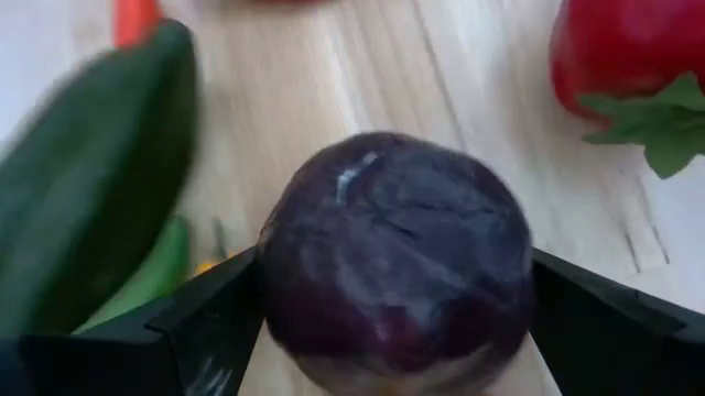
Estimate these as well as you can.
Q1. Depth reading at the dark purple round at x=398, y=264? Round it.
A1. 7 cm

